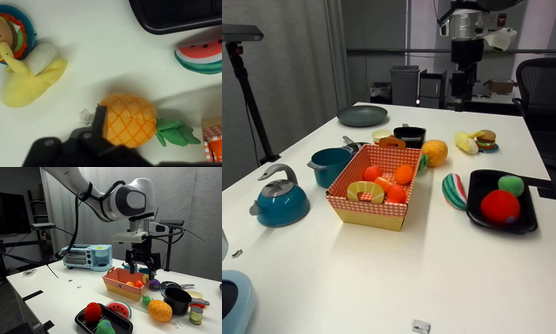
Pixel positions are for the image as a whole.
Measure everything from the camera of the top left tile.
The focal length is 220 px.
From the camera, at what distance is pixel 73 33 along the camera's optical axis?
37.6 centimetres

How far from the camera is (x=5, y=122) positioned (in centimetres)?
43.7

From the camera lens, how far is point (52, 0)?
0.366m

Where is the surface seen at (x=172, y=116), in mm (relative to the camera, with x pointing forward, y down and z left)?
(392, 60, -111)

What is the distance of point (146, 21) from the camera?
0.327 meters

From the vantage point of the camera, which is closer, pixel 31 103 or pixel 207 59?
pixel 207 59

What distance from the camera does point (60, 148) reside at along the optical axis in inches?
4.28

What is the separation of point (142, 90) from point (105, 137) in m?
0.258

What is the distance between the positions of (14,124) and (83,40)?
0.215 meters

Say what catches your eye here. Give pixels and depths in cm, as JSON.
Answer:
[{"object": "green crown", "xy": [176, 132], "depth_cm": 33.8}]

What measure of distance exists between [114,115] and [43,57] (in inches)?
5.69

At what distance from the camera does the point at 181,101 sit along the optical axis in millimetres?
382

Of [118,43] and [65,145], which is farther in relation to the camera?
[118,43]

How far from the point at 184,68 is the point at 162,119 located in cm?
9.6

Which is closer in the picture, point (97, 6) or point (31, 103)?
point (97, 6)

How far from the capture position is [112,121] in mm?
320

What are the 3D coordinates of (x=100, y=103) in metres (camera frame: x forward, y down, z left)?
(0.350, 0.032, 0.017)

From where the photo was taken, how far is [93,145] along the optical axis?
108mm
